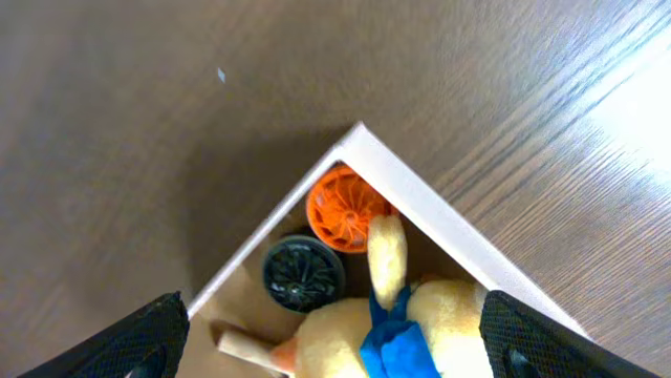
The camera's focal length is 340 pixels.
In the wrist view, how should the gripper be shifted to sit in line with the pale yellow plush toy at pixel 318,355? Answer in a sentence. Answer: Depth aside, aligning with the pale yellow plush toy at pixel 318,355 needs a move of 0.9 cm left and 8.1 cm down.
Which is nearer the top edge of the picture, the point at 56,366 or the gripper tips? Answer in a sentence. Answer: The gripper tips are closer to the top edge than the point at 56,366.
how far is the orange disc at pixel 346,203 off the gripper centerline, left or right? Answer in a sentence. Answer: The horizontal offset in the image from the tool tip to the orange disc at pixel 346,203 is 0.6 cm right.
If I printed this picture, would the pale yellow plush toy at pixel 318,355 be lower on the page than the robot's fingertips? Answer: Yes.
